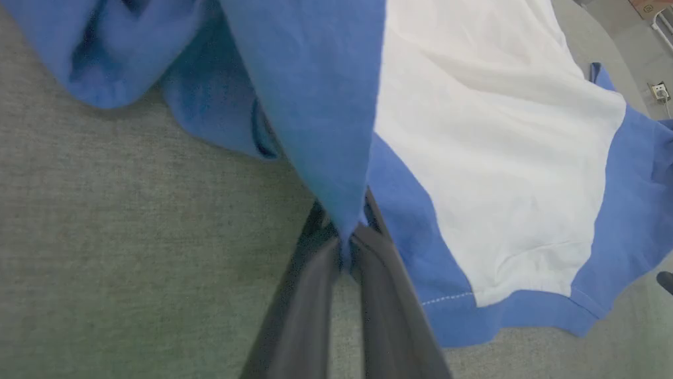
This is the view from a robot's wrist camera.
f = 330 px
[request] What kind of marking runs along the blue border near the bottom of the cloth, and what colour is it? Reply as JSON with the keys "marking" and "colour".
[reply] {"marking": "line of stitching", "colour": "white"}
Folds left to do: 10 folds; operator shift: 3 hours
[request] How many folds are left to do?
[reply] 10 folds
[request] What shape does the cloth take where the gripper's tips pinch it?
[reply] It narrows down to a point, like an upside-down triangle.
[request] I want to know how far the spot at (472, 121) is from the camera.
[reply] 196 millimetres
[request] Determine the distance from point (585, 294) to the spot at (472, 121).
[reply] 134 millimetres
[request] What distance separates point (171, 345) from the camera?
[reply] 102 millimetres
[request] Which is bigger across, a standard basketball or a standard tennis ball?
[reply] A standard basketball is bigger across than a tennis ball.
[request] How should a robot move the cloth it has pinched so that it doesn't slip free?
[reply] It should keep a firm grip and move slowly and smoothly, without jerking the cloth.
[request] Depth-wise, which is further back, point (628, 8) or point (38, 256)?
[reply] point (628, 8)
